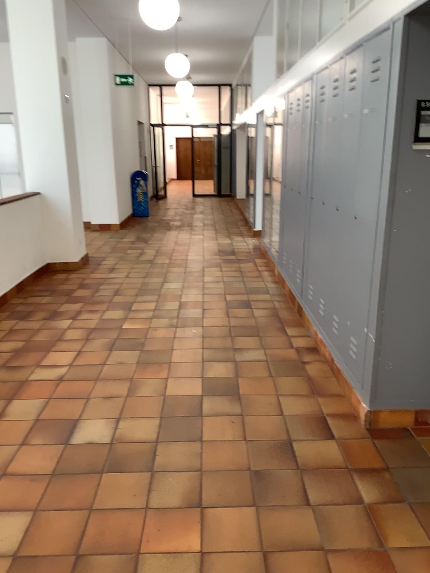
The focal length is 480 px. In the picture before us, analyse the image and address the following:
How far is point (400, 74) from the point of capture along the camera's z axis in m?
2.28

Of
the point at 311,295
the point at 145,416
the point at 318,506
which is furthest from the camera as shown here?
the point at 311,295

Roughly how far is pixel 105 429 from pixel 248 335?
1.70 m

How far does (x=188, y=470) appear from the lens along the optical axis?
7.89ft

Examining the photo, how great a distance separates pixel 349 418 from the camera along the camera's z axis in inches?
112

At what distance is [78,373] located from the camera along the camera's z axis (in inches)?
135

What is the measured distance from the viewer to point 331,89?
11.1ft

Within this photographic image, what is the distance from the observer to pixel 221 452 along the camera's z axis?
100 inches

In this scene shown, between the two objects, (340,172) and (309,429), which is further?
(340,172)

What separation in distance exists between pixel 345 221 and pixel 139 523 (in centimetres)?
214

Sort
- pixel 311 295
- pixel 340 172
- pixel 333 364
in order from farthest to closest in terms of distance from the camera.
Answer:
pixel 311 295
pixel 333 364
pixel 340 172

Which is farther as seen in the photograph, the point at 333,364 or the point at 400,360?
the point at 333,364

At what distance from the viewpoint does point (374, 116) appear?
2580 mm

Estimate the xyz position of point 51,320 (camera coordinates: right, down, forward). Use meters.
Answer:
(-1.53, 0.38, 4.49)

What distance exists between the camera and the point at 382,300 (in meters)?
2.60

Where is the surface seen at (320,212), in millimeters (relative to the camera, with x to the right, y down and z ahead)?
(841, -536, 3777)

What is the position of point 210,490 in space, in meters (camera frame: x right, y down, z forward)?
(-0.02, 1.00, 2.26)

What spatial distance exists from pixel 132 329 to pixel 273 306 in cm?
147

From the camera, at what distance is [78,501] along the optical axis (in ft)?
7.19

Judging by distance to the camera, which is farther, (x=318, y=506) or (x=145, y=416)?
(x=145, y=416)

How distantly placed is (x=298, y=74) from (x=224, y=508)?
3943mm

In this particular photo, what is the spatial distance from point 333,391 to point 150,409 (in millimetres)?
1219

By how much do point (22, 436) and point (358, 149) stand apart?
2.56 metres
